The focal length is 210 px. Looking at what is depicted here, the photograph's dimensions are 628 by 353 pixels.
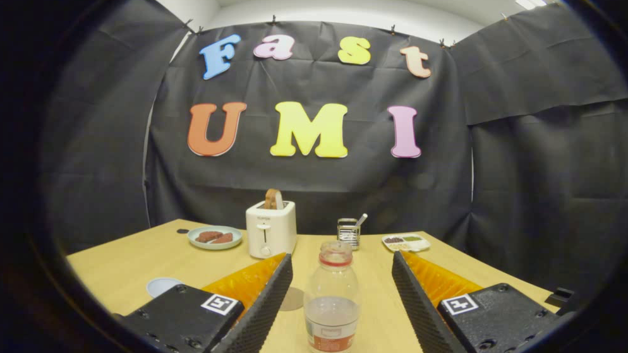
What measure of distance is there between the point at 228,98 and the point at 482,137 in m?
1.351

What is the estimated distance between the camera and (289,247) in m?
0.569

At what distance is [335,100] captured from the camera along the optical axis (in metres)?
0.937

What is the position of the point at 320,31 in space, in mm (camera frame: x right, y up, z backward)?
(-2, 996, -946)

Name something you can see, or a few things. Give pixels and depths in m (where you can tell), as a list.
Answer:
- bottle (332,300): 0.169 m
- table (140,262)

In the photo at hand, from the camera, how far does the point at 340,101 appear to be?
93.6 cm

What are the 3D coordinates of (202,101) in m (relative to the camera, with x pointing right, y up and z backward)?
(-0.619, 0.451, -0.935)

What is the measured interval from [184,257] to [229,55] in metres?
1.182

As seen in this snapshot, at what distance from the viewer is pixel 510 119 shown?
60.6 centimetres

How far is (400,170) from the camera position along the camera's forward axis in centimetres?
89.7

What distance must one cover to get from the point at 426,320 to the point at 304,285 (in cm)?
41.3

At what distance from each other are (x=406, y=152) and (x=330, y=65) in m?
0.656

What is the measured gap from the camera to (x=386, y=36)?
3.128 feet

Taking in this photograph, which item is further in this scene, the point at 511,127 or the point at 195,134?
the point at 195,134

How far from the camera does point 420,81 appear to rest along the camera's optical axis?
3.045 feet

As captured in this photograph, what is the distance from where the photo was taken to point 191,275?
39.1cm

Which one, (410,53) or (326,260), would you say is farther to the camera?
(410,53)

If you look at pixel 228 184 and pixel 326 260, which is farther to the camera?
pixel 228 184
